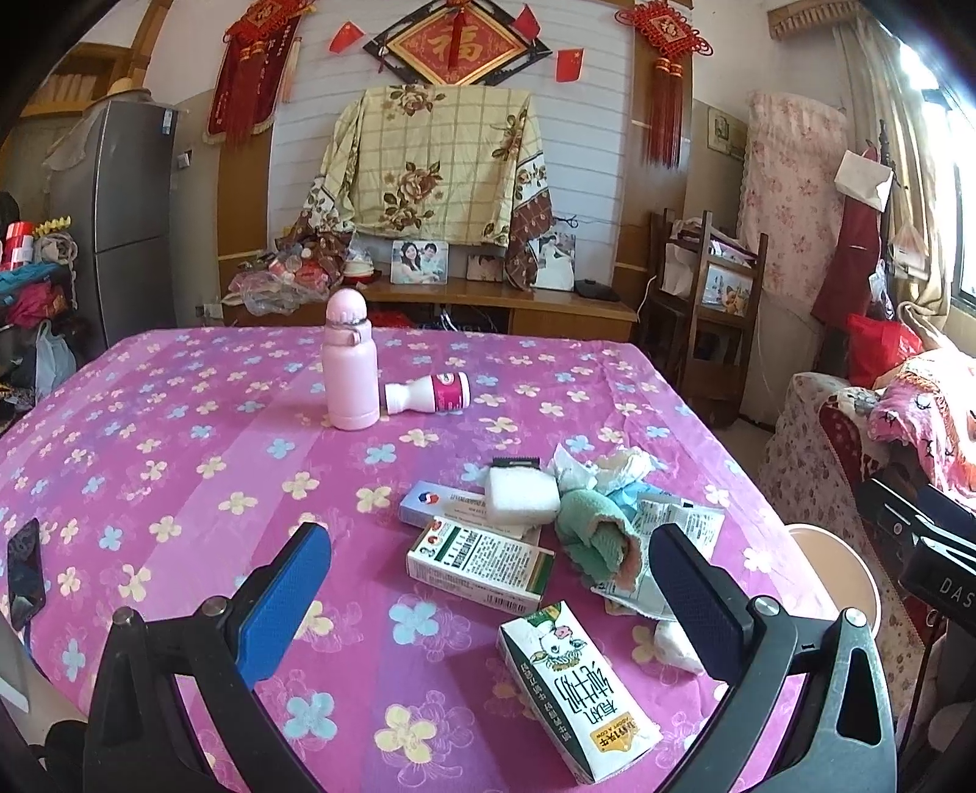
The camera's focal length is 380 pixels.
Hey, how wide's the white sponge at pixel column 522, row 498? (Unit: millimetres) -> 61
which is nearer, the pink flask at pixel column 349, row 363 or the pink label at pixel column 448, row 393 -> pink flask
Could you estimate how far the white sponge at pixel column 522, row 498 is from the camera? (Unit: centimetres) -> 29.4
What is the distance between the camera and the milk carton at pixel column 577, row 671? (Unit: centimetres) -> 17.6
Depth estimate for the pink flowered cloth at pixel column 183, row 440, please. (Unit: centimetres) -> 38.3
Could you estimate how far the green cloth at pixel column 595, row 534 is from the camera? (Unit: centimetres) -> 24.5
